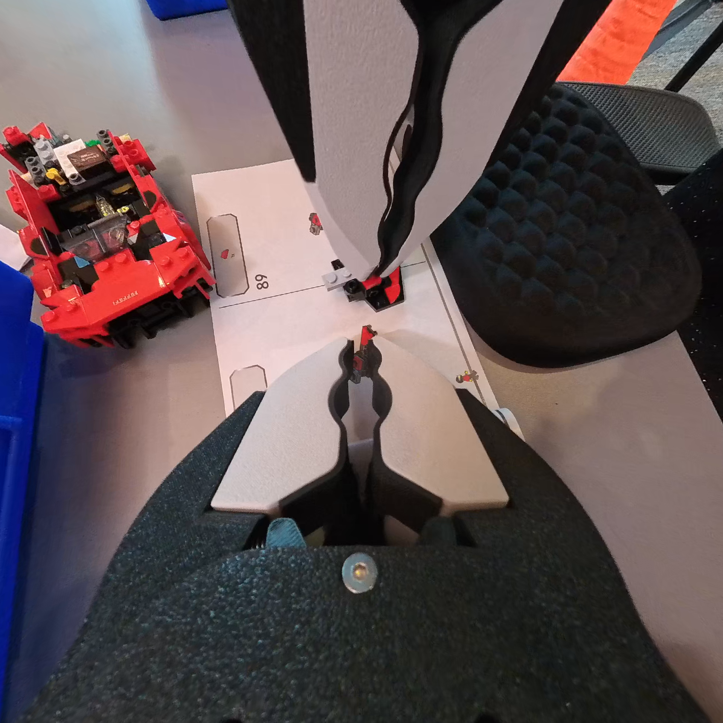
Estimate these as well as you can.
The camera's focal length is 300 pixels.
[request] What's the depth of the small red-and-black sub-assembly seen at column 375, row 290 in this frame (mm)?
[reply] about 154 millimeters
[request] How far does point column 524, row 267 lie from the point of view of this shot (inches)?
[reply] about 5.9 inches
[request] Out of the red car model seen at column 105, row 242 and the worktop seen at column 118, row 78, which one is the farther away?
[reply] the worktop
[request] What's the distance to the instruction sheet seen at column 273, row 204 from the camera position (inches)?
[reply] about 7.1 inches
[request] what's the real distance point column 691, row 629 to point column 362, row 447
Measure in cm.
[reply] about 14.9 centimeters
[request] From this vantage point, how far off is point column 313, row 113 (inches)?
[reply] about 2.9 inches
